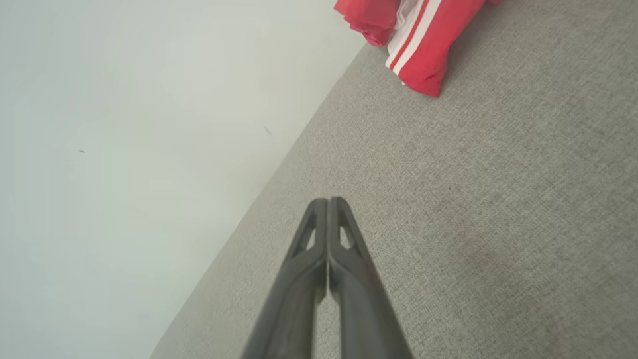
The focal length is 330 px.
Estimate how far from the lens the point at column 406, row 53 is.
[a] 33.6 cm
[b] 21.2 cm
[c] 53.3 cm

b

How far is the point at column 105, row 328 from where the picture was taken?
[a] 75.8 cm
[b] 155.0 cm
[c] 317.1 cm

a

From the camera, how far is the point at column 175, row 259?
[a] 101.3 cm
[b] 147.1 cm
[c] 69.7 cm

c

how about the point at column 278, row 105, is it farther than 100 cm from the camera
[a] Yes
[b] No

b

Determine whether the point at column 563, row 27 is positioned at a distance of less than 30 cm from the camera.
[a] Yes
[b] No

a

